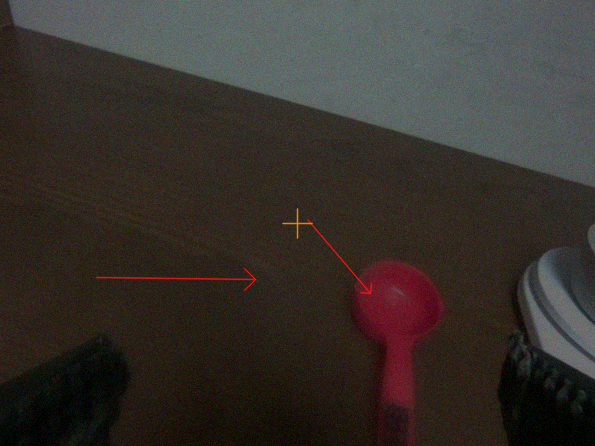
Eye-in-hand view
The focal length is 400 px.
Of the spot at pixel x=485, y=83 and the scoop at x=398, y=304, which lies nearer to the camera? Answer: scoop at x=398, y=304
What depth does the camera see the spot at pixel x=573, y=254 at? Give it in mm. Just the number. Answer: 353
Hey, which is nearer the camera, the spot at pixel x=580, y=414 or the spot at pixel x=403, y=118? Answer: spot at pixel x=580, y=414
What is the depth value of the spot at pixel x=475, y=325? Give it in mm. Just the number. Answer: 320
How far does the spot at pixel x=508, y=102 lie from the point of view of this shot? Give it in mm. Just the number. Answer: 536
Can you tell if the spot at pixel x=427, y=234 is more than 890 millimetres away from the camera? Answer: no
